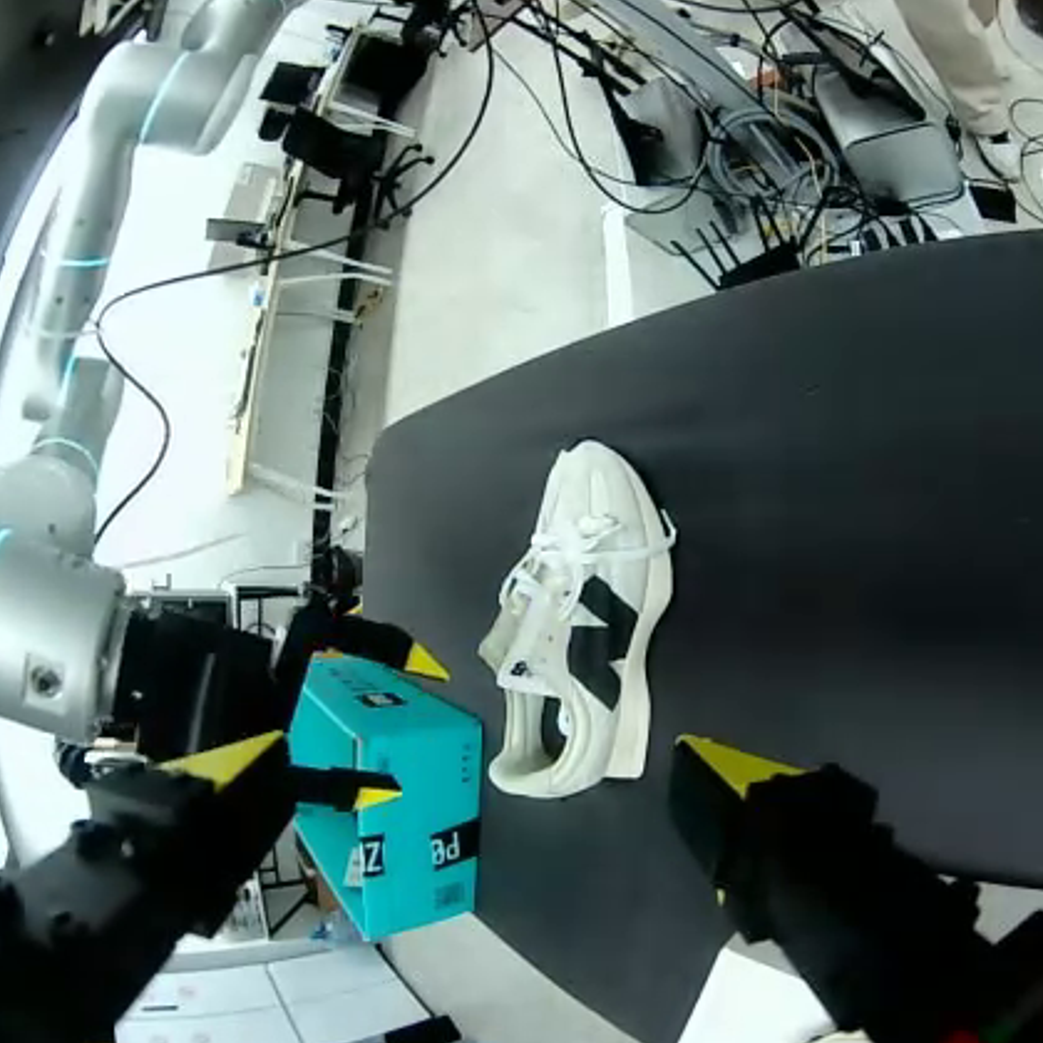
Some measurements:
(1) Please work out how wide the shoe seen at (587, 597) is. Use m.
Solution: Approximately 0.116 m
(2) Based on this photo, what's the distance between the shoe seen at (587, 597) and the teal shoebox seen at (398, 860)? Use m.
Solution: Approximately 0.390 m
